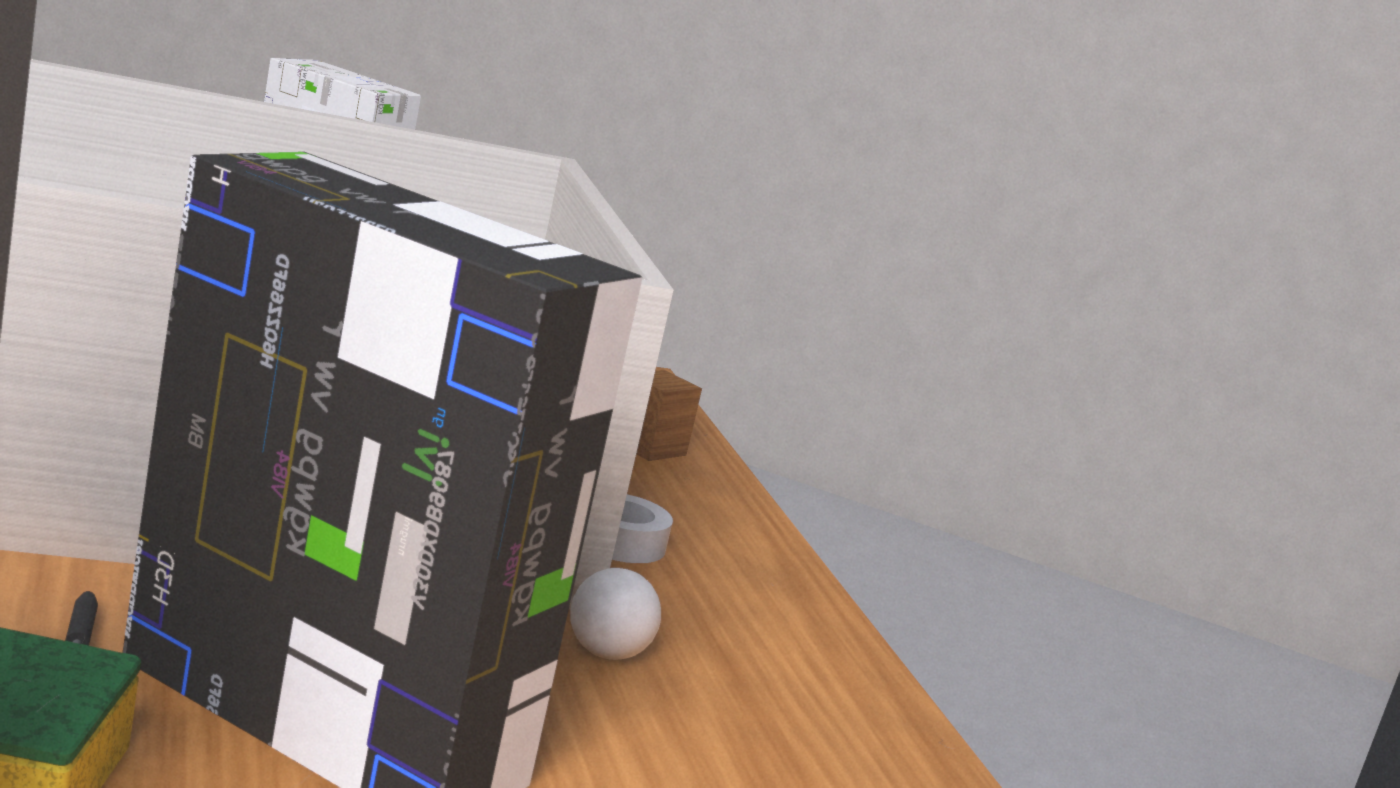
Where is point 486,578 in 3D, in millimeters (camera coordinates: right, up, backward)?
(-75, -64, -580)

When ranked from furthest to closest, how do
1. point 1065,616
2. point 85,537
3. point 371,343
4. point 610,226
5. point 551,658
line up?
point 1065,616, point 610,226, point 85,537, point 551,658, point 371,343

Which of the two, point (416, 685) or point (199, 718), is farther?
point (199, 718)

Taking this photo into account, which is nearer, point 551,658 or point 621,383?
point 551,658

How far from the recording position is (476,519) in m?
0.58

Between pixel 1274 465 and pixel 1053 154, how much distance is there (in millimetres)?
787

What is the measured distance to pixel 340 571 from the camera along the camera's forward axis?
0.61m

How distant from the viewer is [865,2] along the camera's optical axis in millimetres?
3525

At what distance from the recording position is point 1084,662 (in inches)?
124.98

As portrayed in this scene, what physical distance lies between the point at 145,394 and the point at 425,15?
329.0 cm

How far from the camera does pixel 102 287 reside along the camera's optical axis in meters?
0.72

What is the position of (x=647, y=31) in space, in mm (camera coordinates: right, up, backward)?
(-117, 808, -3706)

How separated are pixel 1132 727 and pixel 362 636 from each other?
254.5 centimetres

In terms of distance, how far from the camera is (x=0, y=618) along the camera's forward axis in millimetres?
694

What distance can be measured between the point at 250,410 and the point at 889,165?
120.01 inches

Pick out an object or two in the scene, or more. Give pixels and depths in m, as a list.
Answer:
- plug [82, 619]: 0.689 m
- block [668, 417]: 1.059 m

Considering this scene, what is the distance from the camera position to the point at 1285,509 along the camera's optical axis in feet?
11.27

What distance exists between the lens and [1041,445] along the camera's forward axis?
3585 millimetres
